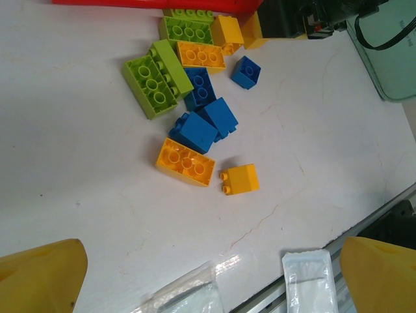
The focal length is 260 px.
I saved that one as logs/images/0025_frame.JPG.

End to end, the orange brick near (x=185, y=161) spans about 6.3 cm.
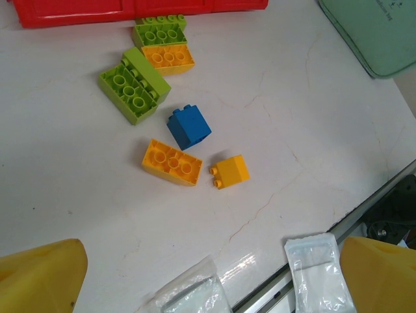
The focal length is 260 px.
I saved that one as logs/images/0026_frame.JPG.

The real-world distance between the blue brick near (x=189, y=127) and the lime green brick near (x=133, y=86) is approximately 7.9 cm.
